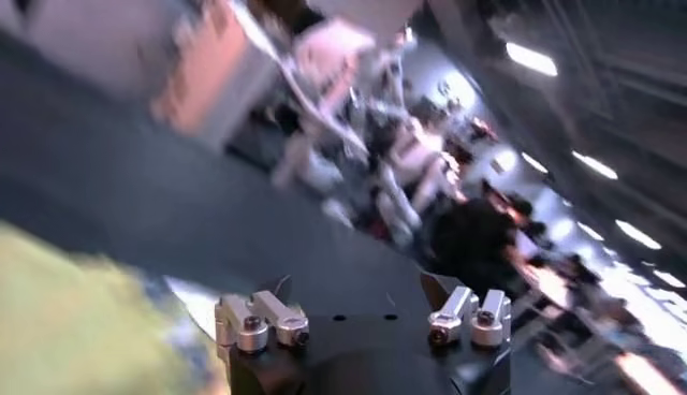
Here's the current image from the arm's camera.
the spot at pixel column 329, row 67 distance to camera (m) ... 2.27
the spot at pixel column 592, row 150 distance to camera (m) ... 5.31
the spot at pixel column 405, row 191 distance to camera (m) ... 2.16
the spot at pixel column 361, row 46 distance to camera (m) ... 2.30
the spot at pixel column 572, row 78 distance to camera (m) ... 5.69
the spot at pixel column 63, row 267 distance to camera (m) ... 0.25
